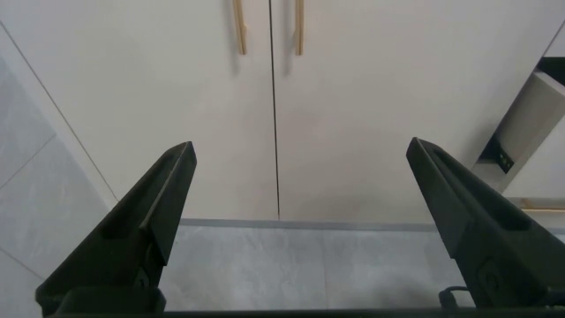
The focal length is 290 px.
Which has the larger distance to the camera, the spot at column 199, row 276 or the spot at column 283, row 155?
Answer:
The spot at column 199, row 276.
Measure the spot at column 117, row 75 to the spot at column 283, row 155, straight line. Give it in cm.
Answer:
About 28.5 centimeters.
What distance is the spot at column 117, row 75 from the camera at? Give it in cm.
Answer:
That's 42.5 centimeters.
I need to know: is the spot at column 517, row 78 over 70 centimeters from the camera?
Answer:
No
What depth does the camera see the spot at column 44, row 114 at? Give it in cm.
Answer:
48.4 centimeters or so.
which one is more distant the spot at column 368, row 188 or the spot at column 214, row 42
Answer:
The spot at column 368, row 188, by depth.
how far apart the spot at column 517, row 78 and the spot at column 199, row 276
Give it in cm.
Answer:
70.7 centimeters
